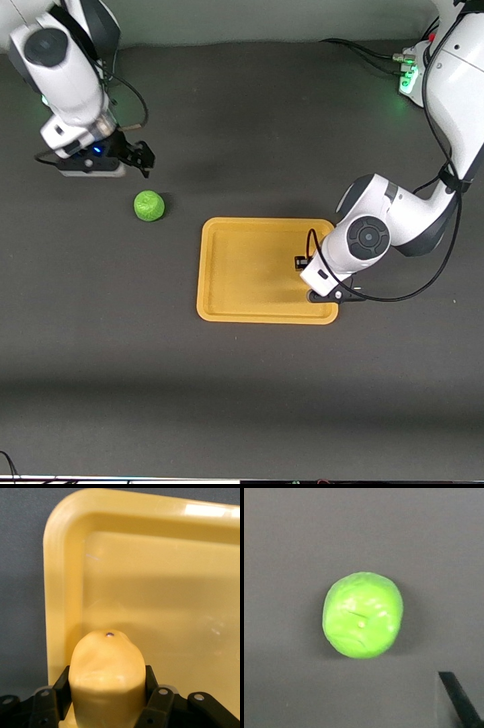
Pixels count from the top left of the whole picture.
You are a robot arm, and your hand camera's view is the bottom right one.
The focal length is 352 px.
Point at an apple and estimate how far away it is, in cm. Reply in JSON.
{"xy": [362, 614], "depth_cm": 27.7}
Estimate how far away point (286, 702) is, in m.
0.363
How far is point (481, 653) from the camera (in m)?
0.348
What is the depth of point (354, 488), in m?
0.340
